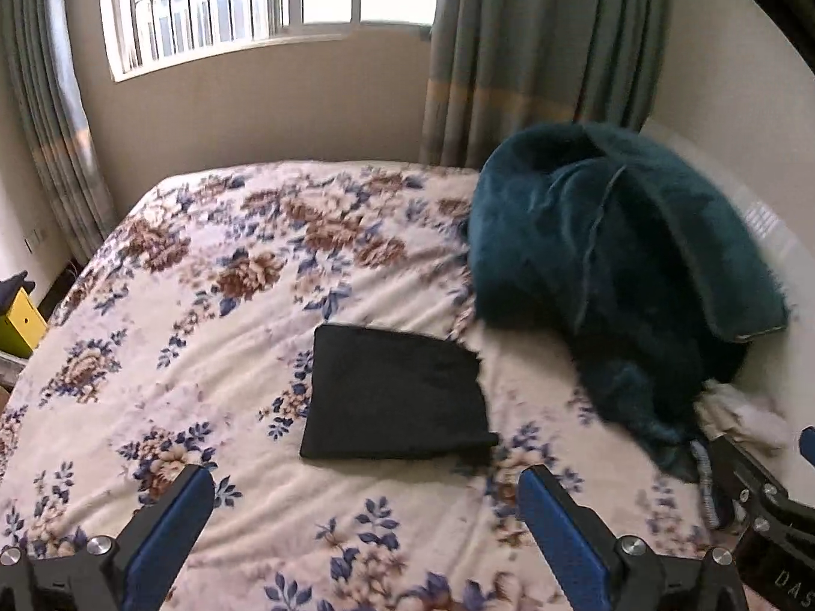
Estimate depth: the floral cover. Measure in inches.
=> About 16.7 inches.
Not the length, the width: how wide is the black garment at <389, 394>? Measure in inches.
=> About 11.5 inches.
